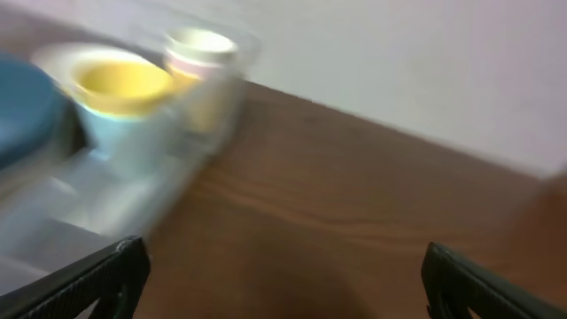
1. How far is the container seen at x=97, y=208 located from the yellow cup seen at x=124, y=80 (inches)? A rough figure will do. Answer in a sentence.
Between the container seen at x=97, y=208 and the yellow cup seen at x=124, y=80, the distance is 5 inches.
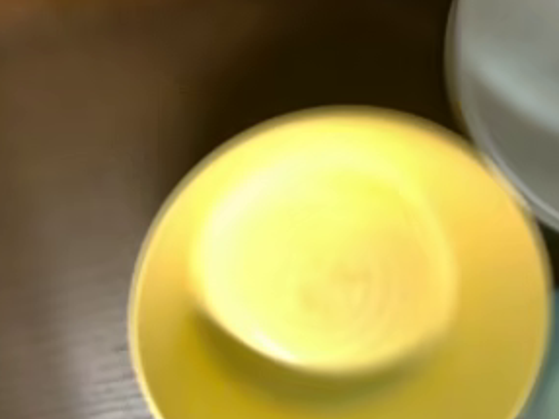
2. How far is the yellow bowl seen at x=337, y=304 located from the surface at x=30, y=180 (inches)? A rough figure will do. Answer in a sentence.
Between the yellow bowl seen at x=337, y=304 and the surface at x=30, y=180, the distance is 4 inches.
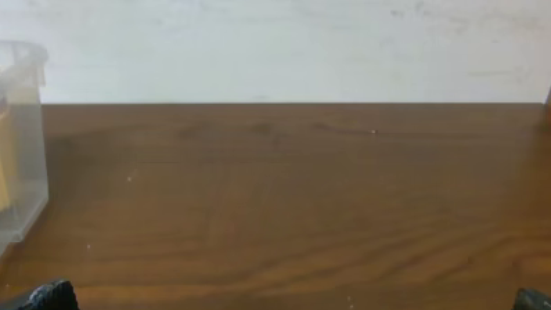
3. How far is the surface at x=208, y=299 located from the surface at x=78, y=157 (inches)? A rough figure will do. Answer in a sentence.
Between the surface at x=208, y=299 and the surface at x=78, y=157, the distance is 10 inches.
